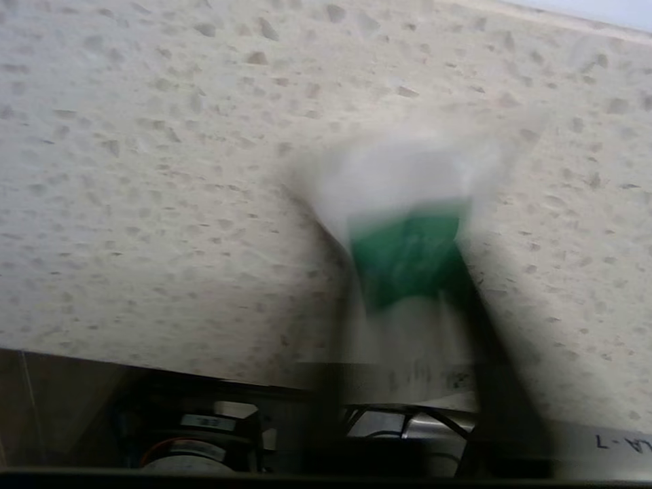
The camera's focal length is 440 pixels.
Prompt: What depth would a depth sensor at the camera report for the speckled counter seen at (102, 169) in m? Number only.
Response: 0.125

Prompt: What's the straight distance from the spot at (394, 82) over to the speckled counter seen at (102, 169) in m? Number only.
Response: 0.081

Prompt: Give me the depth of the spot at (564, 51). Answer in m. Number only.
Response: 0.101

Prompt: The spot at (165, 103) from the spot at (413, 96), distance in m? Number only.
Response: 0.062

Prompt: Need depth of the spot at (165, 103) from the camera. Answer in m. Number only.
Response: 0.115

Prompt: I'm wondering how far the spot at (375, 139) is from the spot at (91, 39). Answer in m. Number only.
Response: 0.071

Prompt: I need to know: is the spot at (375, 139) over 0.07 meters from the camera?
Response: yes

